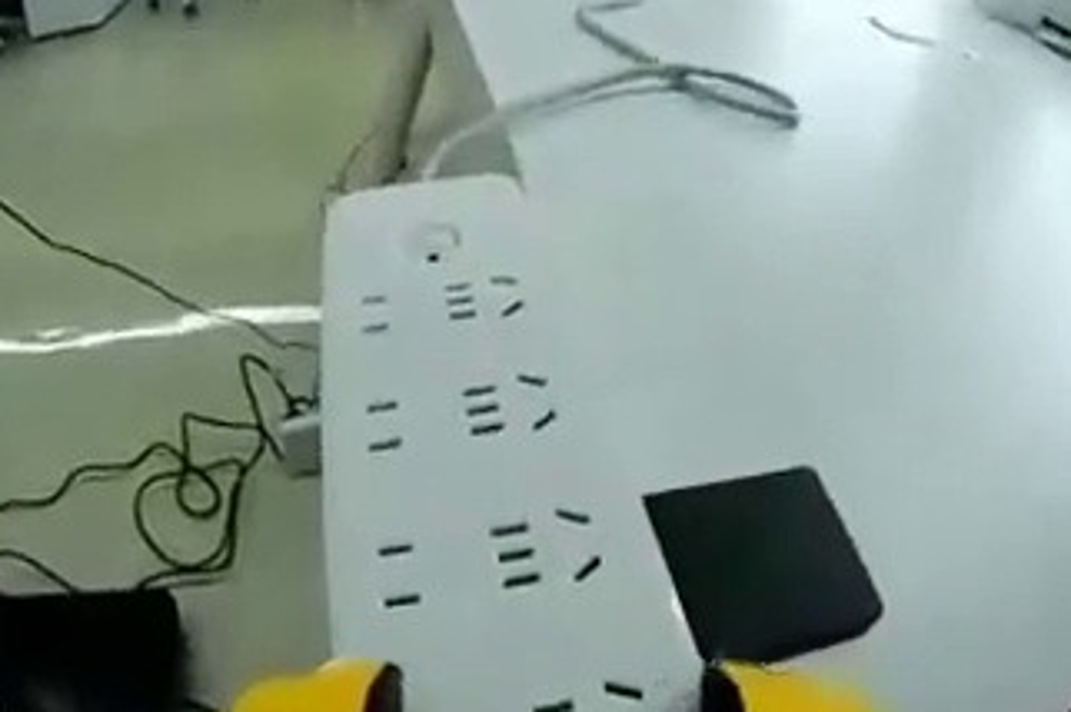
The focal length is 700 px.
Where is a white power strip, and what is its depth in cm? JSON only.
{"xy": [493, 563], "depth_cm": 14.4}
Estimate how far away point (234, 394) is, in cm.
113.4
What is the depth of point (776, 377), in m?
0.212
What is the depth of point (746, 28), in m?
0.520
